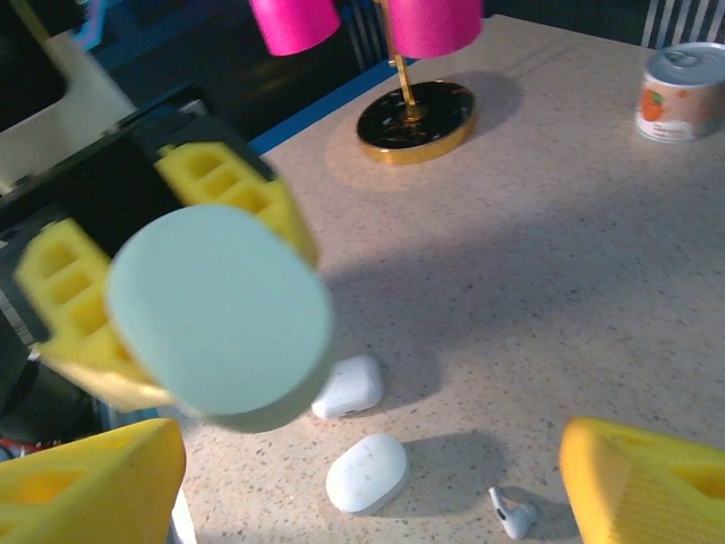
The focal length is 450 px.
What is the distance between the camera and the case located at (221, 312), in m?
It's about 0.096 m away.

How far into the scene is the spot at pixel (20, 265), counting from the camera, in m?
Approximately 0.121 m.

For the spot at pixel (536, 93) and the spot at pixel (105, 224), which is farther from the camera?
The spot at pixel (536, 93) is the more distant one.

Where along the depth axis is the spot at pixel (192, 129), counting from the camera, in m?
0.145 m, roughly.

